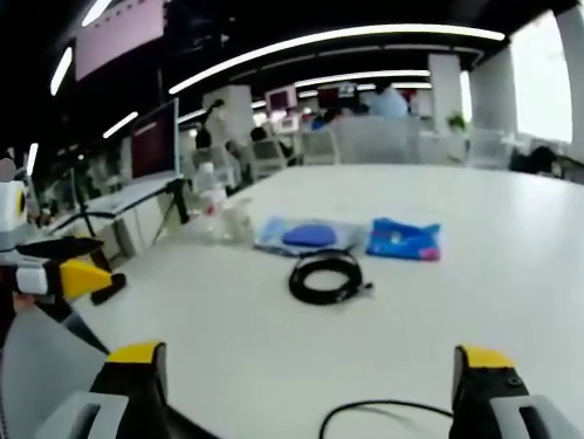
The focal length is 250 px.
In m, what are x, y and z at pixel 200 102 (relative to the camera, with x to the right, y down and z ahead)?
(-2.287, -2.941, 5.422)

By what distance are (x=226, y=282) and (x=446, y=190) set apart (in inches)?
26.76

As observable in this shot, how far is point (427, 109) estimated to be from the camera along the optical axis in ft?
15.508

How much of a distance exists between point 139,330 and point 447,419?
16.18 inches

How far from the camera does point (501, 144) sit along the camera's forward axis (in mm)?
1816

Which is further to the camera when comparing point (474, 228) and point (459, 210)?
point (459, 210)

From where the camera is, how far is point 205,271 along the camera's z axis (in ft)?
1.470

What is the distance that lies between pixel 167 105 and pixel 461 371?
858 mm

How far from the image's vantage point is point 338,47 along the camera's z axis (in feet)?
13.912

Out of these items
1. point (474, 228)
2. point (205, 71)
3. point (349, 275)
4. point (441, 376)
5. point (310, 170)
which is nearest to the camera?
point (441, 376)

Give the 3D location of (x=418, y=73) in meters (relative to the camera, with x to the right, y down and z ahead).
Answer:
(2.856, -3.498, 4.522)

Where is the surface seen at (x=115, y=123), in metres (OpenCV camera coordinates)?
(-4.617, -2.589, 4.924)

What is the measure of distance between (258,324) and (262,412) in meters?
0.126

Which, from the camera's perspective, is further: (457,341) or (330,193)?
(330,193)

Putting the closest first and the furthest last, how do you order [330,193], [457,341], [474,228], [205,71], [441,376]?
[441,376]
[457,341]
[474,228]
[330,193]
[205,71]

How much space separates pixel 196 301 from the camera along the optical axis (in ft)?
1.184

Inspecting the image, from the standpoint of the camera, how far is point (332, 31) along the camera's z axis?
319.9 centimetres

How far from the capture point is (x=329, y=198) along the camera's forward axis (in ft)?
2.400

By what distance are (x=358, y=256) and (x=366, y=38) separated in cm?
515.9

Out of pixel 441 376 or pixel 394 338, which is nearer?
pixel 441 376

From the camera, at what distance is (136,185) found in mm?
784

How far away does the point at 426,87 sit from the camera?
4620mm

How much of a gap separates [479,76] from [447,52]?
0.907 meters
